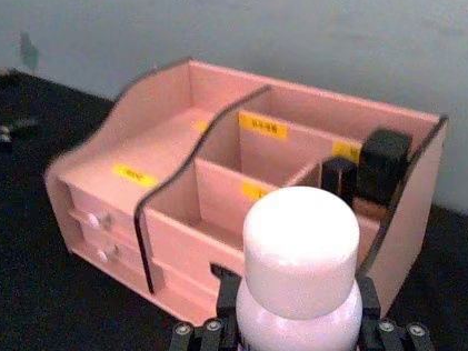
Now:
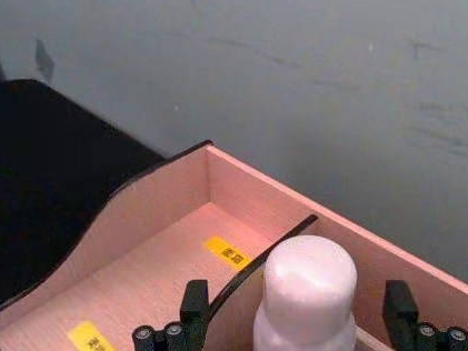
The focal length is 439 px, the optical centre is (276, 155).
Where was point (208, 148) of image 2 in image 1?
[190, 62]
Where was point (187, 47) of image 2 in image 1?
[162, 11]
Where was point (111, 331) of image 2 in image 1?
[139, 166]
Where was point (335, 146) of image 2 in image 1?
[280, 64]
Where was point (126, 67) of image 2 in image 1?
[109, 39]
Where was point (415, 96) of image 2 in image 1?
[328, 12]
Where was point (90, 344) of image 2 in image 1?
[127, 173]
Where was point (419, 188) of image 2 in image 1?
[340, 80]
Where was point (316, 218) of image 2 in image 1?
[270, 87]
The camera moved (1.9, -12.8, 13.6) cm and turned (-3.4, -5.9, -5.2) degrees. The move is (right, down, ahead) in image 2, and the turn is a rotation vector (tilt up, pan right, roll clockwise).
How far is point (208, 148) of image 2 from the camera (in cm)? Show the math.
Match in image 1: (190, 62)
Lens distortion: small
Corrected for the turn = (190, 62) rotated by (3.4, 5.9, 5.2) degrees = (245, 30)
Disparity in y = 30 - 148 = -118 px
Pixels from centre = 30 - 155 = -125 px
Depth = (focal length * move down - pixels from centre * move ahead) / disparity = (439 * (-12.8) - (-125) * 13.6) / (-118) = (-5619.2 - (-1700)) / (-118) = -3919.2 / (-118) = 33.2 cm
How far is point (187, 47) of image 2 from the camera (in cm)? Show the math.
Match in image 1: (162, 11)
Lens distortion: small
Corrected for the turn = (162, 11) rotated by (3.4, 5.9, 5.2) degrees = (222, -23)
Disparity in y = -23 - 47 = -70 px
Pixels from centre = -23 - 155 = -178 px
Depth = (focal length * move down - pixels from centre * move ahead) / disparity = (439 * (-12.8) - (-178) * 13.6) / (-70) = (-5619.2 - (-2420.8)) / (-70) = -3198.4 / (-70) = 45.7 cm
